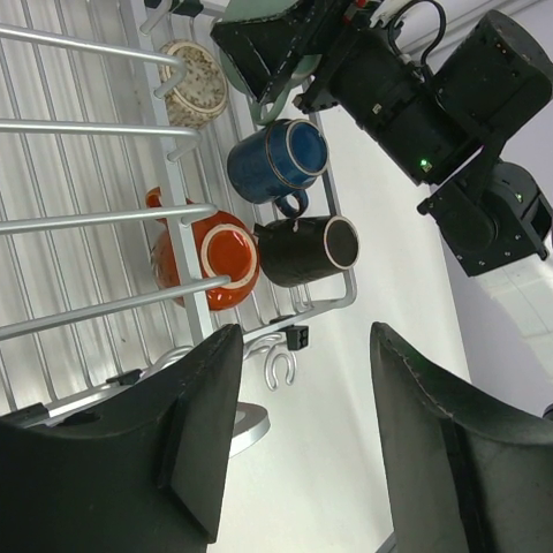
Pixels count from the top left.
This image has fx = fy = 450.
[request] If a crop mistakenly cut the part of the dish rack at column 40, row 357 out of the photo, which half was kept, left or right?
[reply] Right.
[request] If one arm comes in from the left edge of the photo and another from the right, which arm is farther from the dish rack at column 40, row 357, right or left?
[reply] Right.
